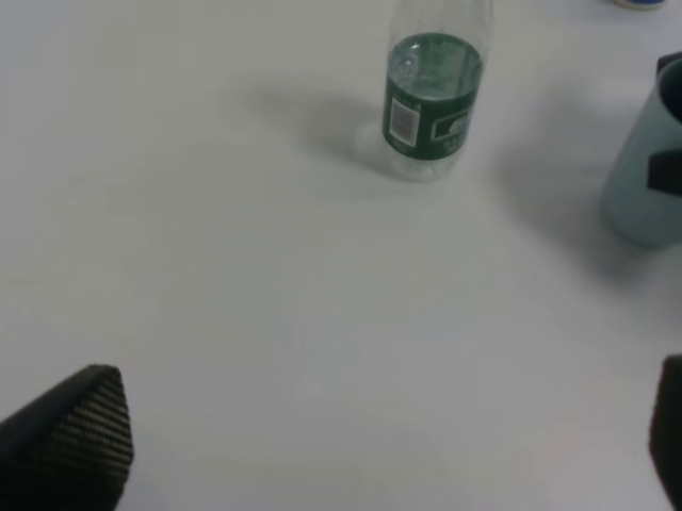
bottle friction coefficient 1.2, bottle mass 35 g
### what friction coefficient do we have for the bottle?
1.2

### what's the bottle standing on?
A white tabletop

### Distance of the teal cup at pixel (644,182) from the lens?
13.7 in

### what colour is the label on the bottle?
Dark green

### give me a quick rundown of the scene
A clear bottle with a green label stands on a plain white surface, with a grey-blue cup to its right that's cut off by the frame. Dark gripper fingers show at the lower left and right edges, and a bit of another round object peeks in at the top right. The middle of the surface is empty.

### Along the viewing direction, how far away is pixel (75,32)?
18.8 in

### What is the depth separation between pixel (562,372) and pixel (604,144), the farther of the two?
3.7 in

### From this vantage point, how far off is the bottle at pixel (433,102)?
13.4 in

